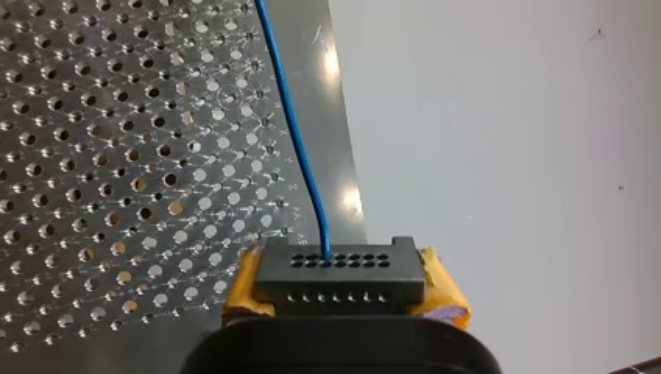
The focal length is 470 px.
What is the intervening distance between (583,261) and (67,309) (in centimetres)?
43.5

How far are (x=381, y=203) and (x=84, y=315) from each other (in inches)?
9.32

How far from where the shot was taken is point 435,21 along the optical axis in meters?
0.446

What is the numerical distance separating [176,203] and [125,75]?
0.298ft

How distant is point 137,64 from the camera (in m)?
0.315

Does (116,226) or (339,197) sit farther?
(339,197)

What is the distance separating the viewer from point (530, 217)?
1.438ft

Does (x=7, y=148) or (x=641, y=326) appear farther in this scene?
(x=641, y=326)

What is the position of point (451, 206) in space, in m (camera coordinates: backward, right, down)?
(-0.417, 0.106, 0.006)

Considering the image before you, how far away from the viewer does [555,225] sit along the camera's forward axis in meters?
0.446

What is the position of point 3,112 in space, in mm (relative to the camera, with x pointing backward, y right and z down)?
(-297, -208, -55)

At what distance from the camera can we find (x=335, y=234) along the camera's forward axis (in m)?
0.349

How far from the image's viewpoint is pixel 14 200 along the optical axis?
0.300 metres

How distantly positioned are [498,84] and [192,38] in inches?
11.74

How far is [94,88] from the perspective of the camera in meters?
0.309

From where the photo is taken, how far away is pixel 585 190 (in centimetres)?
47.3
